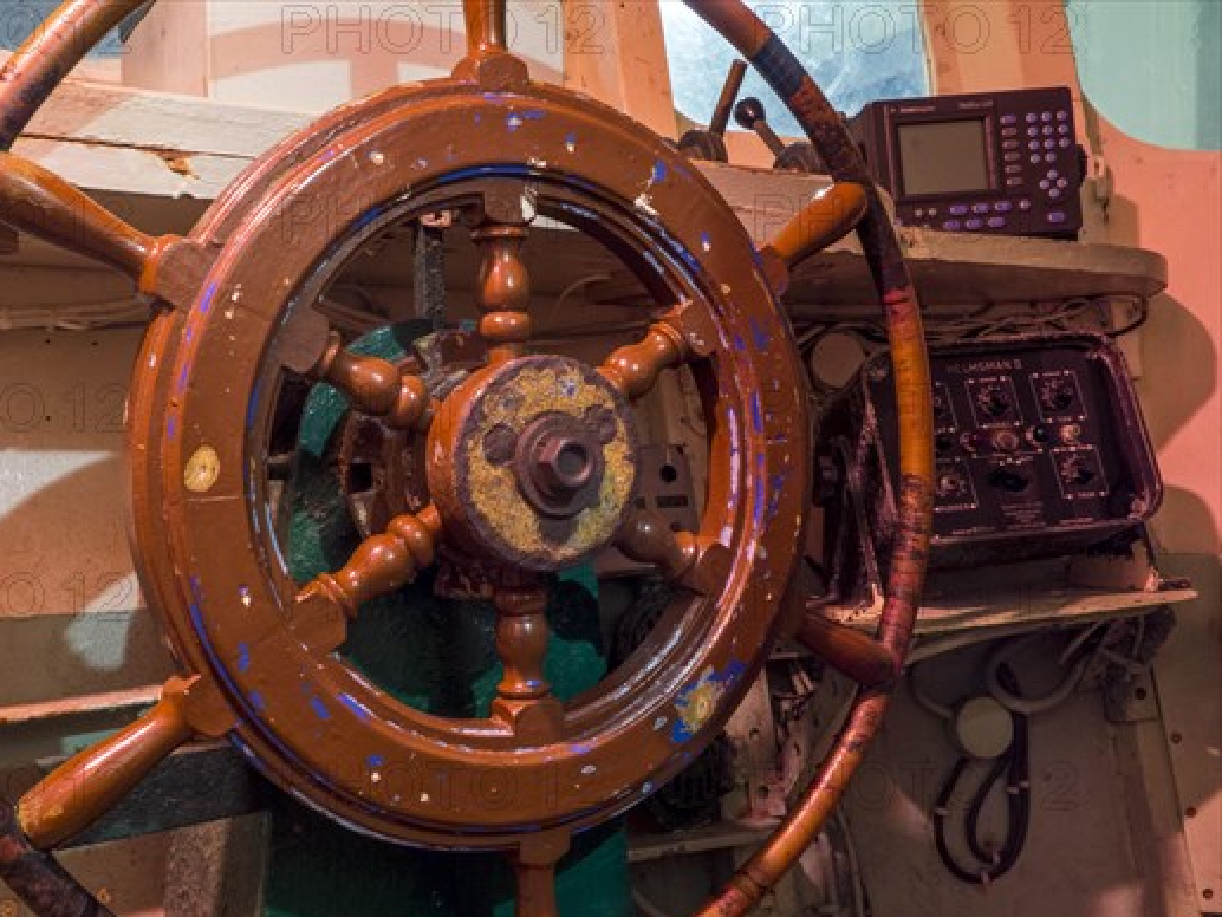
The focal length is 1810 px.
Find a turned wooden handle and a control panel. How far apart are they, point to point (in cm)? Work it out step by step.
Turned wooden handle: pixel (102, 774), depth ≈ 112.5 cm
Control panel: pixel (1015, 445), depth ≈ 180.9 cm
Offset across the image ≈ 78.7 cm
Depth offset = 180.9 - 112.5 = 68.4 cm
Total distance = √(offset across the image² + depth offset²) = √(78.7² + 68.4²) = 104.3 cm
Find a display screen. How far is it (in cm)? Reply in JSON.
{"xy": [944, 157], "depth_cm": 183.7}
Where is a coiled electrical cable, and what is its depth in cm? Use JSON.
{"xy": [1012, 802], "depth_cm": 199.9}
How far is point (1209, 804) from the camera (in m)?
2.02
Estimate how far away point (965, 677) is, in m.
2.00
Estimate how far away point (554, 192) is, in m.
1.24
